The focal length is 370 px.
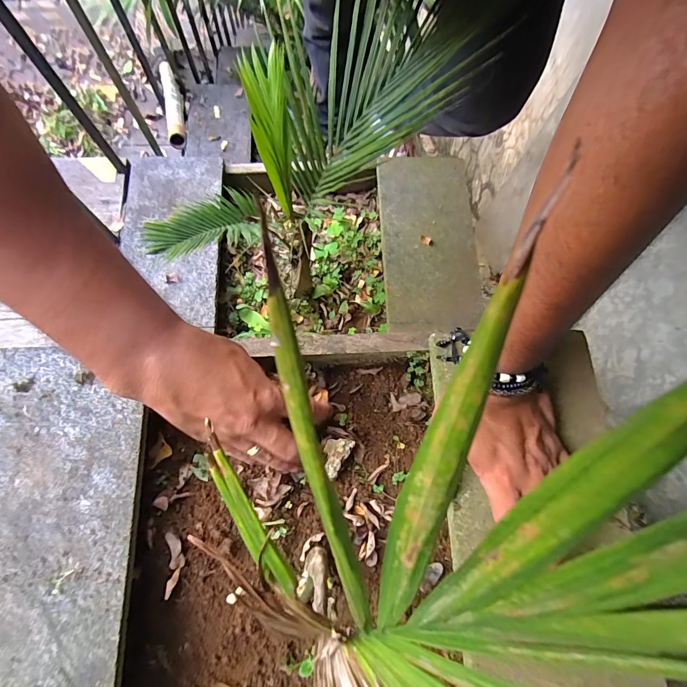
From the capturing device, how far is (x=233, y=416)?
28.5 cm

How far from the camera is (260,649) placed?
0.33 m

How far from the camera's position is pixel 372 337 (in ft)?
1.21

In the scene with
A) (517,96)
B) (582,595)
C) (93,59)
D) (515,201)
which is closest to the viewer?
(582,595)

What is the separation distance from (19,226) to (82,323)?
0.06 m

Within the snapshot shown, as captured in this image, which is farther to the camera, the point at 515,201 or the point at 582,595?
the point at 515,201

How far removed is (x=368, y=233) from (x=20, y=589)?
0.64 m

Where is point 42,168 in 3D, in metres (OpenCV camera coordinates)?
(-0.173, -0.101, 0.214)

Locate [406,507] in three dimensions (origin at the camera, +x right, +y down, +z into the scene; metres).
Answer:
(0.015, 0.039, 0.089)

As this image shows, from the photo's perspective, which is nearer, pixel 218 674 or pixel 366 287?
pixel 218 674

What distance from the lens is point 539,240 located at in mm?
214

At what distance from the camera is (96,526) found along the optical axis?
29.7 centimetres

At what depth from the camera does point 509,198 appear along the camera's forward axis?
100.2 cm

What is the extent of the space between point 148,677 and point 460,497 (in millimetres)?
304

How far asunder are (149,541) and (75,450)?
10.3 cm

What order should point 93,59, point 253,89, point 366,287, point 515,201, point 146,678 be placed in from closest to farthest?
1. point 146,678
2. point 253,89
3. point 366,287
4. point 515,201
5. point 93,59

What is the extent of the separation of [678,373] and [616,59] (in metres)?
0.59

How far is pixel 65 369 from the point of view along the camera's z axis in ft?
1.08

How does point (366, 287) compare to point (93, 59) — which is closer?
point (366, 287)

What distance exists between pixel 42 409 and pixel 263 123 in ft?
1.13

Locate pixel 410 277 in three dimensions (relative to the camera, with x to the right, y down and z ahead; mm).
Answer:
(104, -102, 581)

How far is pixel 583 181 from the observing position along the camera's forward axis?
18.4 cm

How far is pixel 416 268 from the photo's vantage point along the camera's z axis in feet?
1.93
